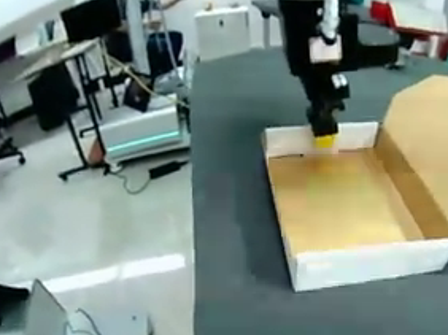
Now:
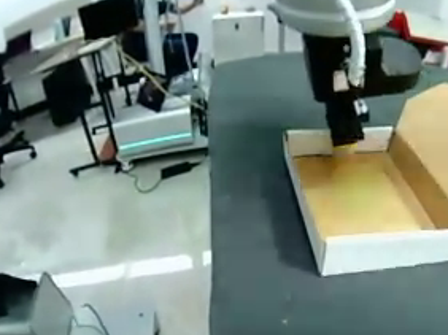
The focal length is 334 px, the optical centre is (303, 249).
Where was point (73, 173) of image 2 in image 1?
[63, 177]
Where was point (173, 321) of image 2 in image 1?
[167, 323]
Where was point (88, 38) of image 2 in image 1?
[71, 42]
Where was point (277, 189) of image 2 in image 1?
[259, 193]
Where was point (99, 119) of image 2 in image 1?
[86, 122]
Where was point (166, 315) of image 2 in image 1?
[159, 316]
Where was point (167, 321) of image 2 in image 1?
[161, 323]
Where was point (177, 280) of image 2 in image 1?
[169, 280]
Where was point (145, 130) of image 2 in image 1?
[132, 131]
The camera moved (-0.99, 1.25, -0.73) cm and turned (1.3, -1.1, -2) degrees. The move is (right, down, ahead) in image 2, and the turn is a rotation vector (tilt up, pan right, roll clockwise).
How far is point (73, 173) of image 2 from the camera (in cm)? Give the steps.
Match in image 1: (63, 177)
Lens distortion: too large to triangulate
Estimated depth ≈ 165.3 cm
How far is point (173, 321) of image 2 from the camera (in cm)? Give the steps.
Match in image 1: (167, 323)
Lens distortion: too large to triangulate
Estimated depth ≈ 106.9 cm
